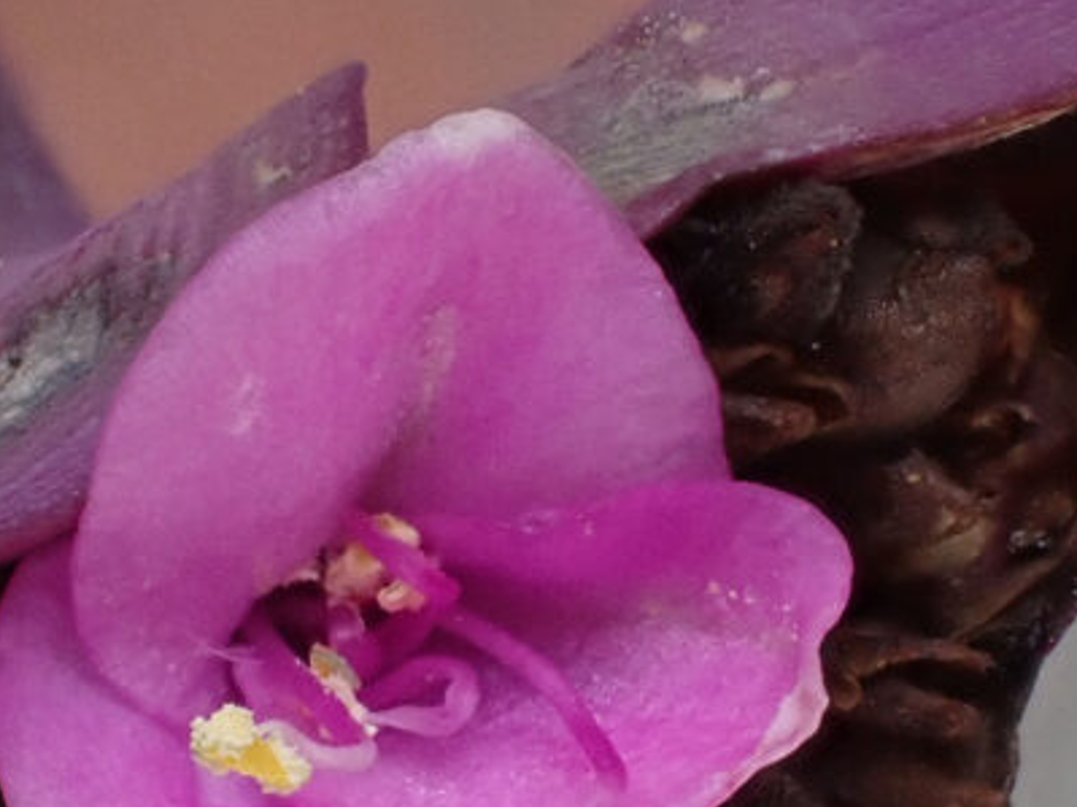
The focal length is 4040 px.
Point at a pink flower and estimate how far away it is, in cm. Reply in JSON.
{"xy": [400, 584], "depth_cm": 9.1}
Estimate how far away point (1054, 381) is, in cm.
10.0
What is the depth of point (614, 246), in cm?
8.7
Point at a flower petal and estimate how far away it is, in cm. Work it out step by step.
Pixel: (379, 390)
Edges: (76, 562), (632, 238)
Apparent size = sqrt((632 - 76)**2 + (562 - 238)**2) = 644 px
Actual size ~ 1.4 cm
Depth = focal length * actual size / apparent size = 4040 * 1.4 / 644 = 8.8 cm
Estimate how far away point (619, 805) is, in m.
0.088
